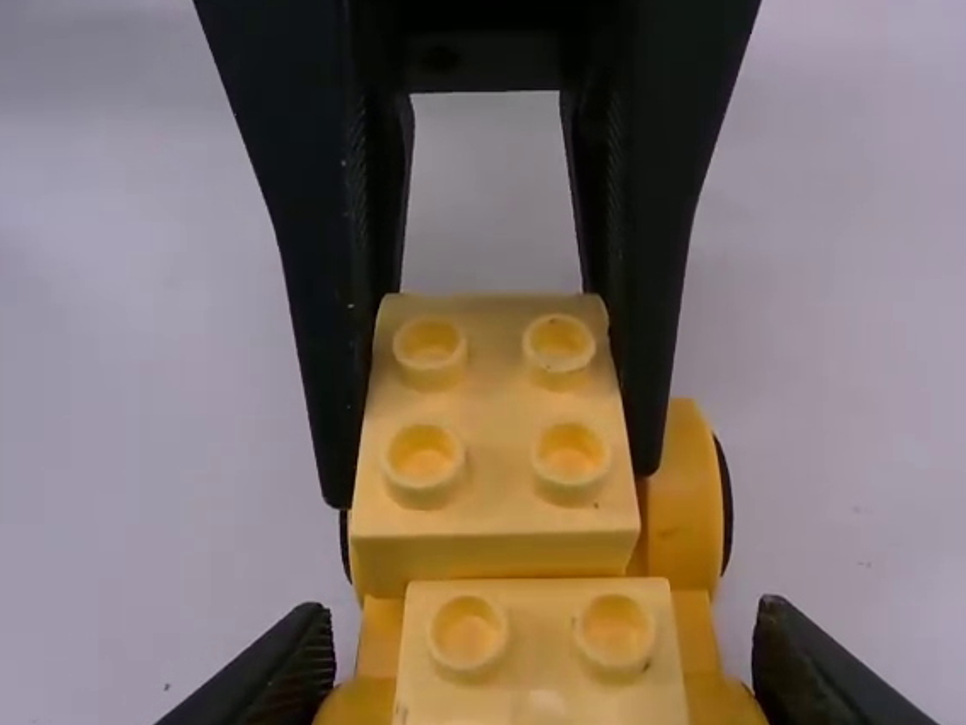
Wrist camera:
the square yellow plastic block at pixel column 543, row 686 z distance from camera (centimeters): 7
